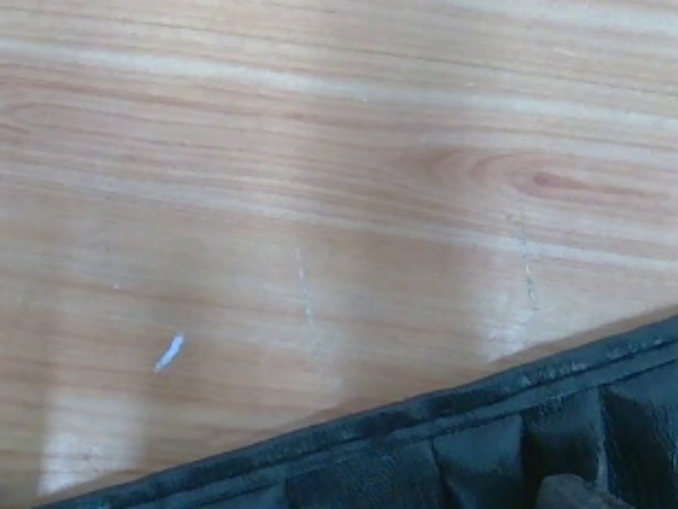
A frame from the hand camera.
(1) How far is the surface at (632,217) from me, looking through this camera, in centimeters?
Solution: 15.6 centimeters
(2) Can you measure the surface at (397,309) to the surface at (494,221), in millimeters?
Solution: 20 millimeters
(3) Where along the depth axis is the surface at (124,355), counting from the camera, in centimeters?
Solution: 14.7 centimeters
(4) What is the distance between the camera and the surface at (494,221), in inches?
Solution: 6.0 inches
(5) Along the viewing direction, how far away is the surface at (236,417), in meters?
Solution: 0.149 meters
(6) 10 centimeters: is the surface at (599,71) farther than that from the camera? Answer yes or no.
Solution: yes
